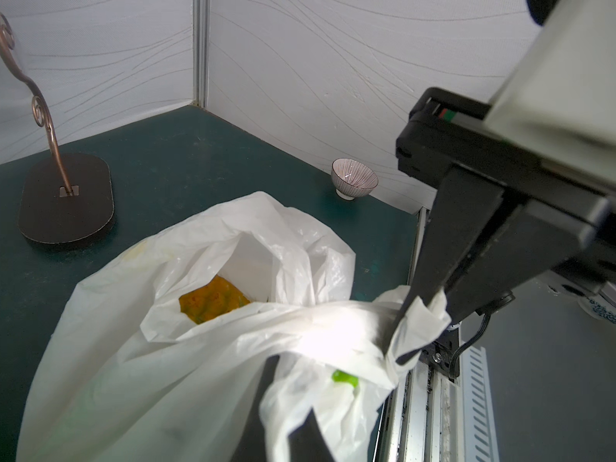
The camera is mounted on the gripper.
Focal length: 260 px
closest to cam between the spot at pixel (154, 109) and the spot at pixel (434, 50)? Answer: spot at pixel (434, 50)
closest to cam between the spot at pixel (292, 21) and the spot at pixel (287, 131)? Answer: spot at pixel (292, 21)
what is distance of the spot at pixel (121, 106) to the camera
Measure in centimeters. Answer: 56.1
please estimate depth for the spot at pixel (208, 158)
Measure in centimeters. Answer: 58.1
